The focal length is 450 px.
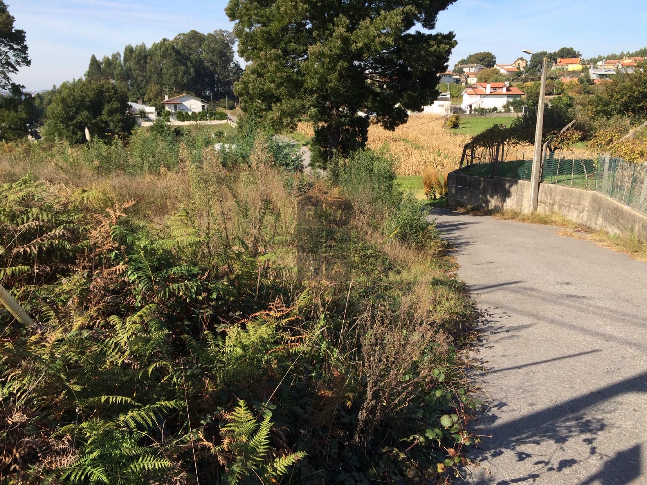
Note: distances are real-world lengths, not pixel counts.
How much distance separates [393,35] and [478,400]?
15.2 m

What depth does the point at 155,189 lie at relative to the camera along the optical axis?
840cm

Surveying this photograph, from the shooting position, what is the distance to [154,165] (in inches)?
434

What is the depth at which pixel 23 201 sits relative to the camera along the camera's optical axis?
437cm

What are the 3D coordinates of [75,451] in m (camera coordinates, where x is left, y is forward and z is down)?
(1.33, 2.42, 1.12)

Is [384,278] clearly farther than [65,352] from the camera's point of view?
Yes

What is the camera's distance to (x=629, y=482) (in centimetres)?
355

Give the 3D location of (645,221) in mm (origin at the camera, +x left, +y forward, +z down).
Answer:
(-8339, 11703, -555)

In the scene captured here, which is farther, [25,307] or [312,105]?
[312,105]

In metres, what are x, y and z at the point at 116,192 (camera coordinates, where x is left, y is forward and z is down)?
(3.33, 7.26, -0.81)

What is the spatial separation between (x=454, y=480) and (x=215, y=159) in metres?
4.54

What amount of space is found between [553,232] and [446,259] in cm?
703

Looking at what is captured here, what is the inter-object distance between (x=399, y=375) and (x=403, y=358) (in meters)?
0.27

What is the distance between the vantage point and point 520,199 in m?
21.2

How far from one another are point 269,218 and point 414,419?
3.12m

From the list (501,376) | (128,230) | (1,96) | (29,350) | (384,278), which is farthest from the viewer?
(1,96)

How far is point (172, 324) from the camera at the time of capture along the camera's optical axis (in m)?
3.90

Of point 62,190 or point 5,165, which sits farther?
point 5,165

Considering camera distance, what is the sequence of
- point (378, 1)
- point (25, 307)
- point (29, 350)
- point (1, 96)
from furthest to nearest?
point (1, 96) > point (378, 1) > point (25, 307) > point (29, 350)

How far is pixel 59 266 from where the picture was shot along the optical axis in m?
4.15

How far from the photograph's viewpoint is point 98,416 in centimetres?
272

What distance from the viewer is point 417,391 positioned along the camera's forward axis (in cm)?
419

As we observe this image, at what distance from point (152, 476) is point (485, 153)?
93.3ft
